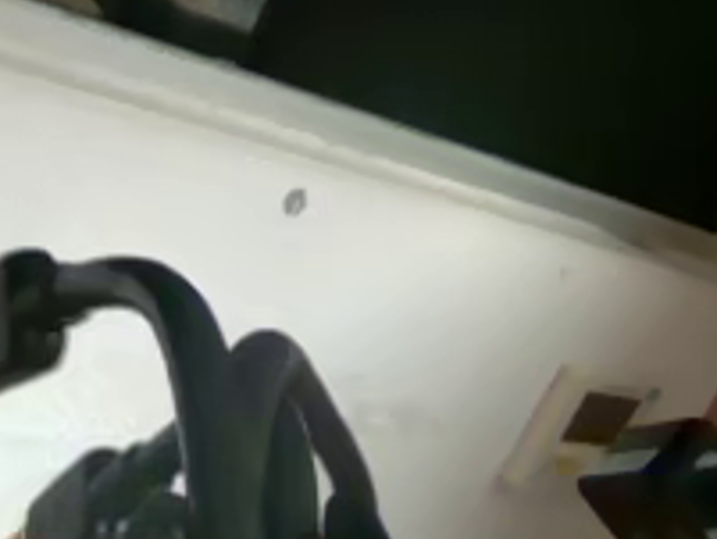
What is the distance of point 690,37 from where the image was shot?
954 millimetres

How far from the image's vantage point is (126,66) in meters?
0.66

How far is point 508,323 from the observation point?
3.069ft

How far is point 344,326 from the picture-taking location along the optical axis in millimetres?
842

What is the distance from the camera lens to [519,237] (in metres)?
0.89

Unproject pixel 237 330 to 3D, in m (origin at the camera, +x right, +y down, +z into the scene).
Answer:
(-0.084, 0.040, 0.791)

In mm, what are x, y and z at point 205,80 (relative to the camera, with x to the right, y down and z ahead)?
(-95, -117, 702)

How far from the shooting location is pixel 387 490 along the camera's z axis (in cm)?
96.1

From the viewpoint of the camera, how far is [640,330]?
1031mm

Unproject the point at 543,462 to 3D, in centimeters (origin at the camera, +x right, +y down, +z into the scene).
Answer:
(15.8, 16.4, 104.3)

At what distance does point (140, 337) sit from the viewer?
75.1 centimetres

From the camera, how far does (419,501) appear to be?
99.3 cm
